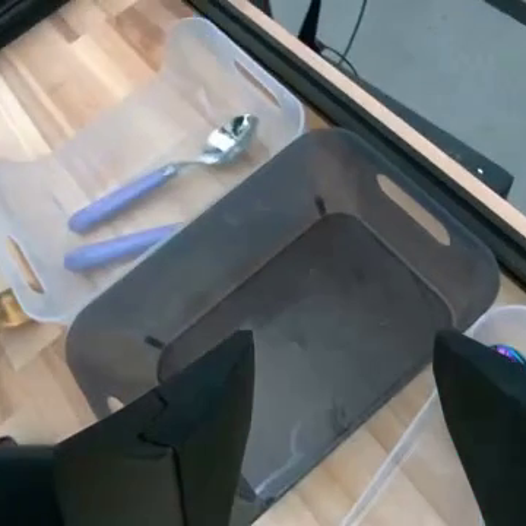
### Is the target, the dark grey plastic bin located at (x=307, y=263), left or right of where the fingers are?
left

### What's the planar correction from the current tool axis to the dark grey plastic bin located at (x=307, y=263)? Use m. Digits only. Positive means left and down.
0.010, 0.059

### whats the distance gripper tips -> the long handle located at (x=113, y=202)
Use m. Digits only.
0.307

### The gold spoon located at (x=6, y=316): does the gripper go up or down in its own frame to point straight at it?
down

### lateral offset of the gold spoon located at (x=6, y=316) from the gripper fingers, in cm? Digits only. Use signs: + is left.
23.2

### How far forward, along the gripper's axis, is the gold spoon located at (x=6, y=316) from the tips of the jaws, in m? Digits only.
0.217

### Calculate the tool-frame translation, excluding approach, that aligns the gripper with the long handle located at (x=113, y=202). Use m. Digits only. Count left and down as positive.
0.159, 0.027

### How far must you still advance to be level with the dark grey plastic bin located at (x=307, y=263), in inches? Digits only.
8.3

